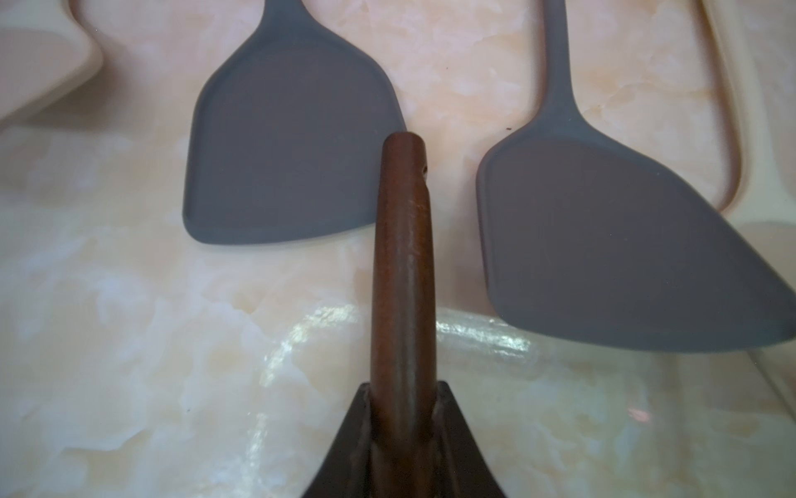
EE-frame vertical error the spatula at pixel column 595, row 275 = 2.4 centimetres up
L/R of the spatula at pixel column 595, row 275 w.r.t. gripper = Right
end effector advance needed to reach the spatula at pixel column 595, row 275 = 3.5 centimetres
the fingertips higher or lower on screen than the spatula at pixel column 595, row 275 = Lower
